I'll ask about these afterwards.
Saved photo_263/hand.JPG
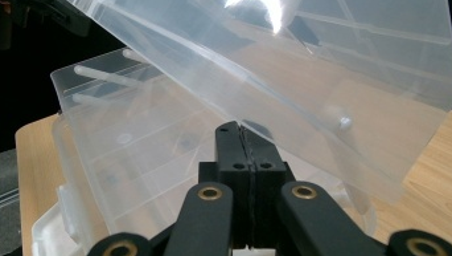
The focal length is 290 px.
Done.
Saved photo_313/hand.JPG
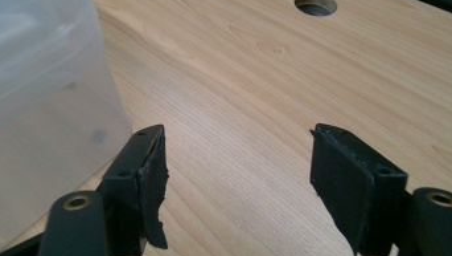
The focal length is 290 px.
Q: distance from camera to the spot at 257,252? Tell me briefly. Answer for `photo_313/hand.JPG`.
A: The spot at 257,252 sits 7.3 inches from the camera.
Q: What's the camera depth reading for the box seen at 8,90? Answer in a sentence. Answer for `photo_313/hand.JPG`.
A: From where the picture was taken, the box seen at 8,90 is about 5.0 inches away.
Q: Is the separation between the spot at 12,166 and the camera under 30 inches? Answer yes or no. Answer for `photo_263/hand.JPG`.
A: No
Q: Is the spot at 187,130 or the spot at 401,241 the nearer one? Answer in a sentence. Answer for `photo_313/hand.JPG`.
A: Out of the spot at 187,130 and the spot at 401,241, closest to the camera is the spot at 401,241.
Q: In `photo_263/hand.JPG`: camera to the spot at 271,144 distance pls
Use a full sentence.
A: The distance from the camera to the spot at 271,144 comes out to 3.8 inches.
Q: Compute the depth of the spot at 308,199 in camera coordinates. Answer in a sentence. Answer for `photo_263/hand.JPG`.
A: From where the picture was taken, the spot at 308,199 is about 2.7 inches away.
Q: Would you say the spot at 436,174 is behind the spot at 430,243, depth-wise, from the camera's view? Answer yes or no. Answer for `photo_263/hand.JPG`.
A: Yes
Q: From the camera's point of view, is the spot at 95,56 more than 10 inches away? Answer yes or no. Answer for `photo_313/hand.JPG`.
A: No
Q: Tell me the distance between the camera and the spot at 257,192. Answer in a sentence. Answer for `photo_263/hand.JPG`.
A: Looking through the camera, the spot at 257,192 is about 3.2 inches away.
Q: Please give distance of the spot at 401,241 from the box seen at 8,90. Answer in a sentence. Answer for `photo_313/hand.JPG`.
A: The Euclidean distance from the spot at 401,241 to the box seen at 8,90 measures 6.3 inches.
